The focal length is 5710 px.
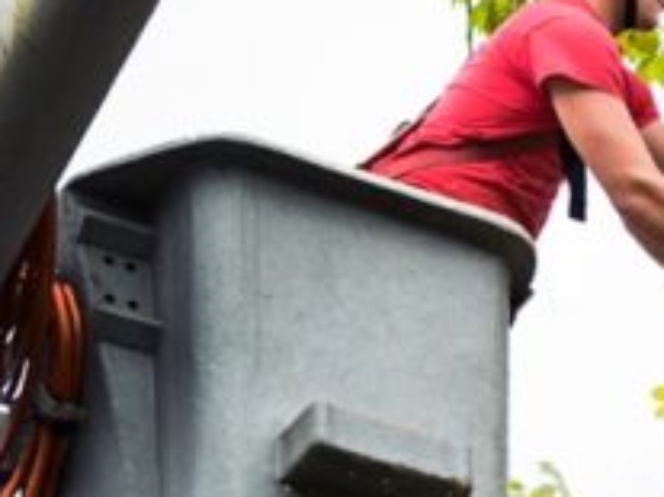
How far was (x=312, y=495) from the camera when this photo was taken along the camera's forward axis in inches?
240

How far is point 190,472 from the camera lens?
6.26m

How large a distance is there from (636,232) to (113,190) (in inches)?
104

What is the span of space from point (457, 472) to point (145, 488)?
49cm

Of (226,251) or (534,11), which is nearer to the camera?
(226,251)

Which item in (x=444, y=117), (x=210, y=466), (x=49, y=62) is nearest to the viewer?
(x=49, y=62)

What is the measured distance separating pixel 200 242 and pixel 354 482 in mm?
604

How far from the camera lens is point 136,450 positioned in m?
6.67

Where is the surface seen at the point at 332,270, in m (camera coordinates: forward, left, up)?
(6.54, 0.00, -0.03)

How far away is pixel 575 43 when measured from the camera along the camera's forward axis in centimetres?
933

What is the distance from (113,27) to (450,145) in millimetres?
4307

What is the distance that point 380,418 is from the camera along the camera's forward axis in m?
6.27

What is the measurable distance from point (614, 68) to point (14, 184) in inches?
171

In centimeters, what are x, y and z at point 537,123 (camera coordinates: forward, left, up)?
(924, -33, 20)

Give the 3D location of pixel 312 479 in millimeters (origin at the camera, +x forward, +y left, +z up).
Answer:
(6071, 20, -245)

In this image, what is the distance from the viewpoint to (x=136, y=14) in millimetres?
4874

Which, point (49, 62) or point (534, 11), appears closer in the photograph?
point (49, 62)

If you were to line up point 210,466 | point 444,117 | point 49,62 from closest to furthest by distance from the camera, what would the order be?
point 49,62
point 210,466
point 444,117

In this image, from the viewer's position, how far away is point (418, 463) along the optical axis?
245 inches

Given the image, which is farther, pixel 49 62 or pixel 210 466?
pixel 210 466

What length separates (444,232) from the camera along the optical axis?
6.75 metres

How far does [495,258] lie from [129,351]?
452mm

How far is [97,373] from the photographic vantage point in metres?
6.84
